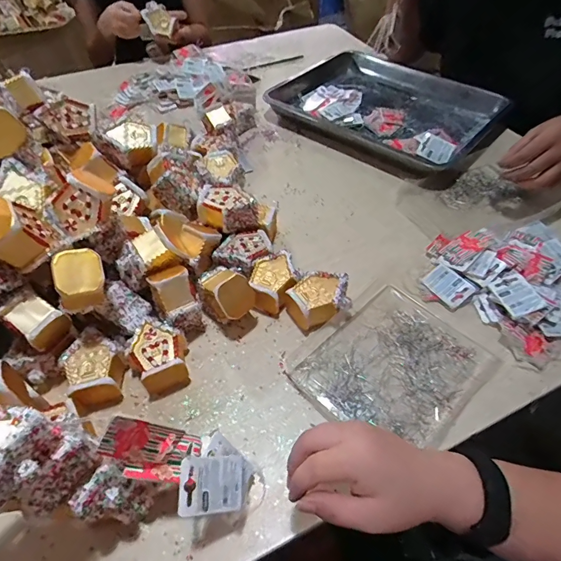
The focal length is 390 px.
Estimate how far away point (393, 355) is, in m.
0.467
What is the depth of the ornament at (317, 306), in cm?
50.7
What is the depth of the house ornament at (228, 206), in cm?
55.8
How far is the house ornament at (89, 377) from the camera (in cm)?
44.4
